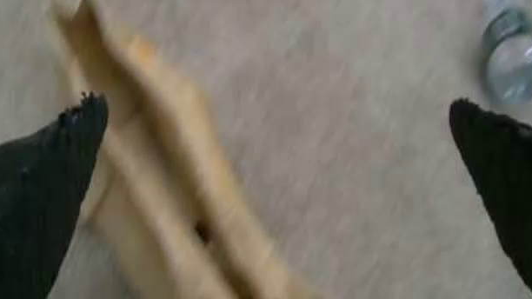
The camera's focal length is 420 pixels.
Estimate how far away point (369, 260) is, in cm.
29.7
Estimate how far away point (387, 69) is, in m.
0.40
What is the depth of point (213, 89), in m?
0.29
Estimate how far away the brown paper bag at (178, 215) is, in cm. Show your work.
Physical size: about 7.1 cm
Opposite edges: (117, 260), (235, 175)
Apparent size = sqrt((235 - 117)^2 + (260 - 175)^2) = 145 px
Depth = focal length * physical size / apparent size = 420 * 7.1 / 145 = 20.6 cm
